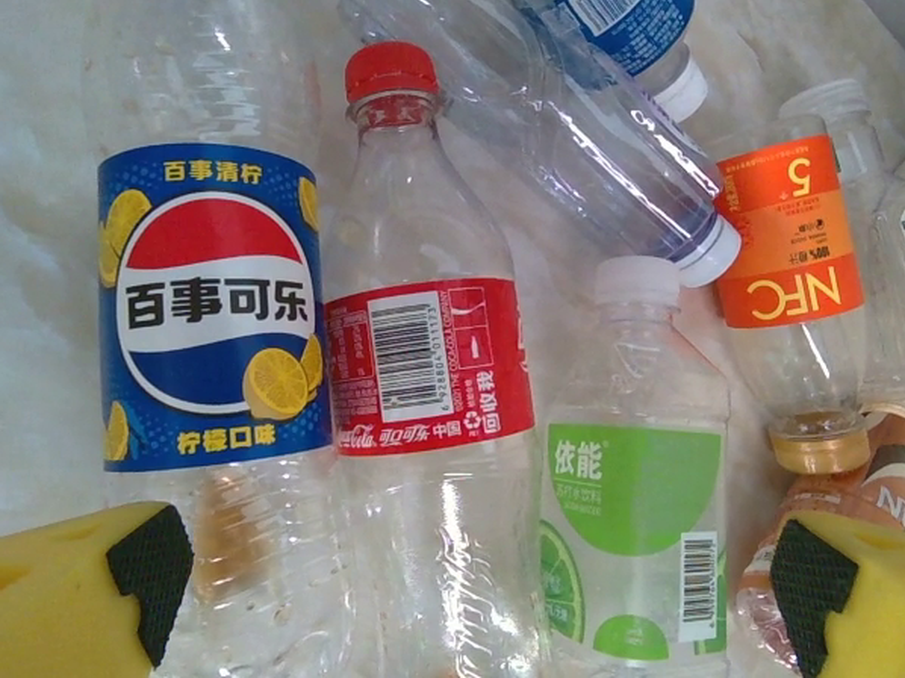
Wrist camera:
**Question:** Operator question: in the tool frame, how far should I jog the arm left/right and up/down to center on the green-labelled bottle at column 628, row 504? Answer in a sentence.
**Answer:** The alignment correction needed for the green-labelled bottle at column 628, row 504 in the gripper's own frame is 4.9 centimeters to the right and 6.8 centimeters down.

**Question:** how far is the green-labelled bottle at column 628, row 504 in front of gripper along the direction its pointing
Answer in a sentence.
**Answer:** The remaining forward travel before the fingers are even with the green-labelled bottle at column 628, row 504 is 7.9 centimeters.

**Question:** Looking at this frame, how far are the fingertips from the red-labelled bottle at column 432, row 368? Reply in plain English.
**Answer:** Straight-line range from the fingertips to the red-labelled bottle at column 432, row 368: 7.2 centimeters.

